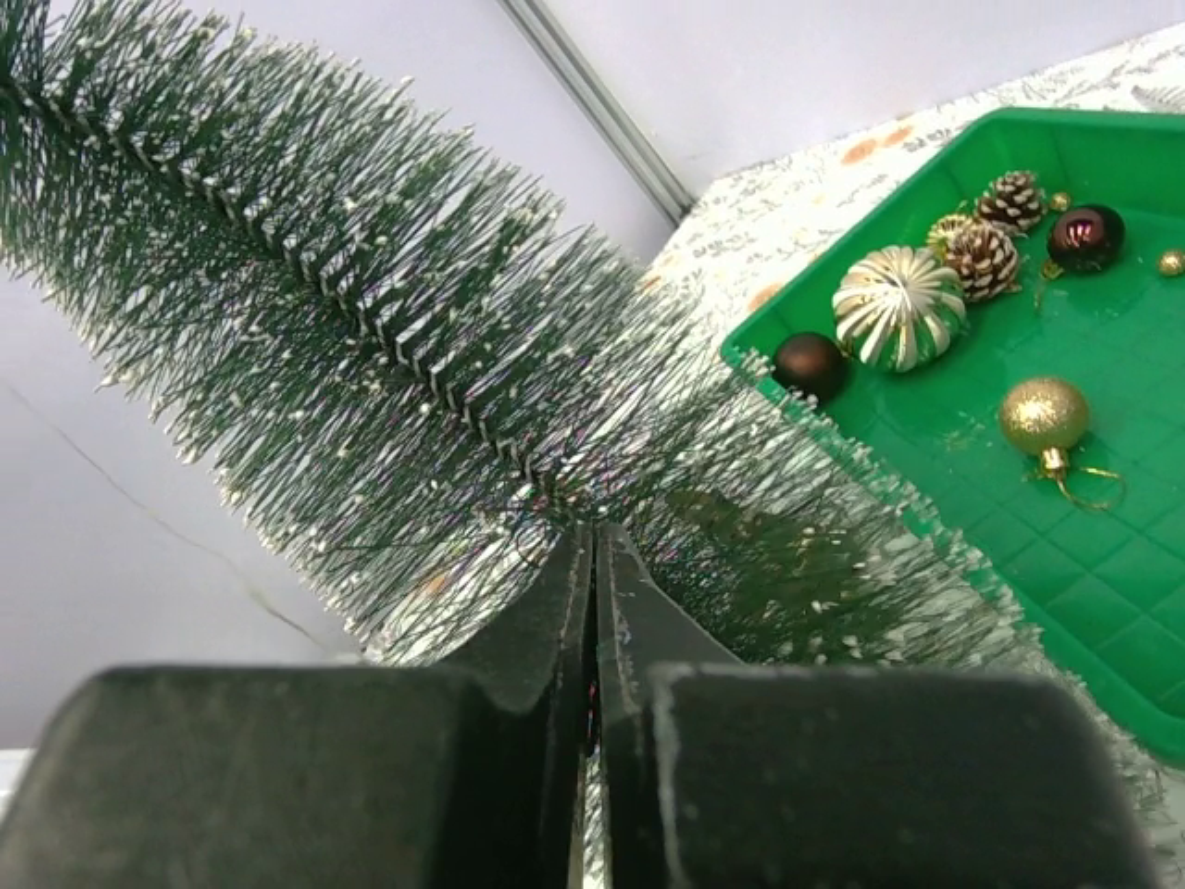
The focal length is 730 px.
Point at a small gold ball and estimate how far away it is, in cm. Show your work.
Position in the image: (1043, 408)
Edge pixels: (1037, 377), (1050, 448)
Size in the image = sqrt((1050 - 1037)^2 + (448 - 377)^2) = 72 px
True size ≈ 3.5 cm
Depth = focal length * true size / size in the image = 730 * 3.5 / 72 = 35.5 cm
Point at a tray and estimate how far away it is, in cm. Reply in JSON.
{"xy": [1097, 578], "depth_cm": 30.7}
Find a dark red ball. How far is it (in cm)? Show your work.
Position in the image: (808, 362)
Edge pixels: (778, 350), (844, 379)
Size in the image = sqrt((844 - 778)^2 + (379 - 350)^2) = 72 px
True size ≈ 4.7 cm
Depth = focal length * true size / size in the image = 730 * 4.7 / 72 = 47.7 cm
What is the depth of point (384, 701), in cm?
3.4
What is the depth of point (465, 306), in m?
0.156
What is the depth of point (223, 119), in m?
0.150
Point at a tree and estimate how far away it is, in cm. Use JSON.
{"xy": [426, 378], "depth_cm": 15.7}
